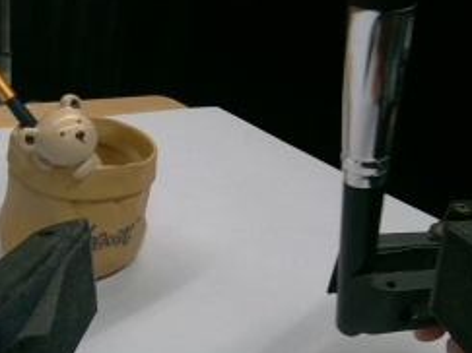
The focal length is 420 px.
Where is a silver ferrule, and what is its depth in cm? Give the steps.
Location: (379, 33)
Endpoints: (345, 94), (399, 99)
Apparent size = √((399 - 345)² + (99 - 94)²) = 54 px
Real size ≈ 1.2 cm
Depth = focal length · real size / apparent size = 420 · 1.2 / 54 = 9.3 cm
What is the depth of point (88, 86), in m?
1.855
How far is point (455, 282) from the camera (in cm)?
8.6
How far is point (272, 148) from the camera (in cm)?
53.2
